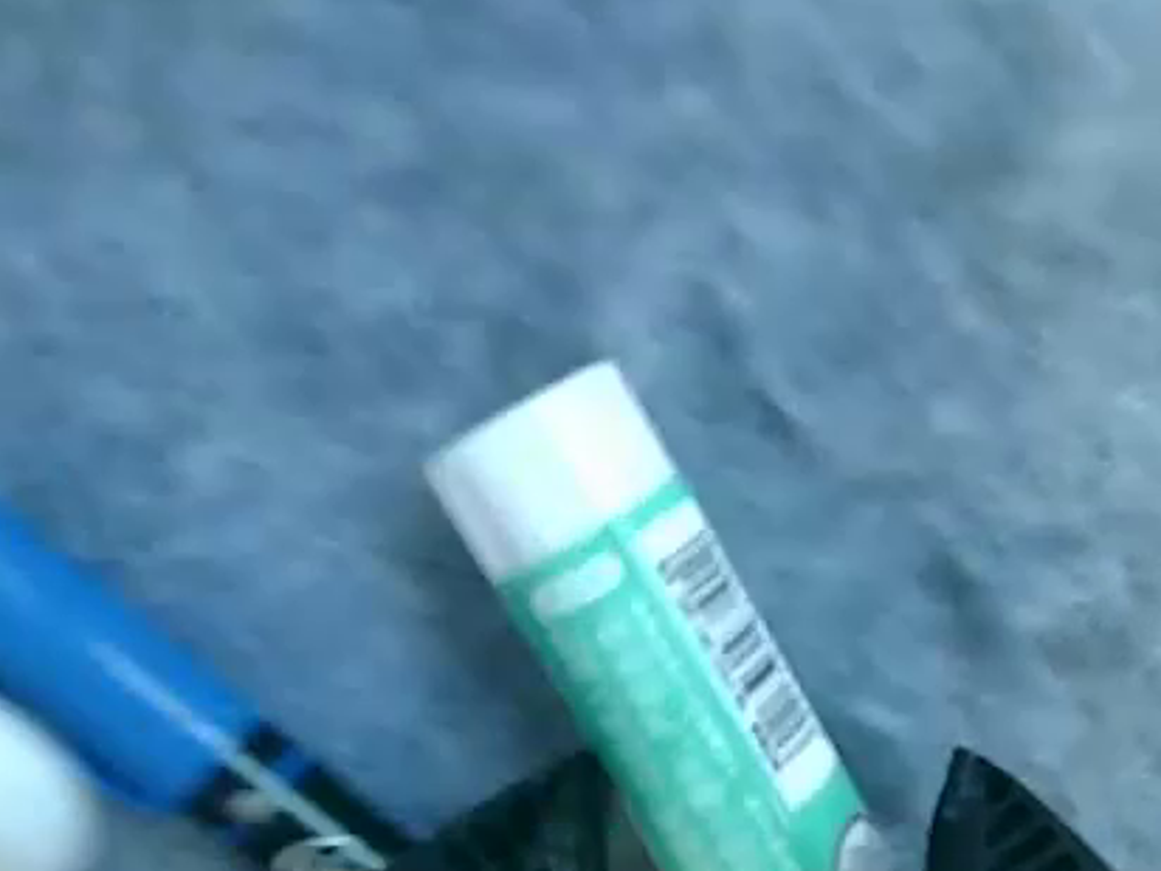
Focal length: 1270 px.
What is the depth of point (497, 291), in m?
0.122
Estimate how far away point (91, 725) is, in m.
0.112
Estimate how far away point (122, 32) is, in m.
0.118
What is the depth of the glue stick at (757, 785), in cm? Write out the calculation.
Actual span ≈ 1.9 cm
Edges: (649, 848), (830, 743)
Span in pixels = √((830 - 649)² + (848 - 743)²) = 209 px
Depth = focal length × actual span / span in pixels = 1270 × 1.9 / 209 = 11.5 cm
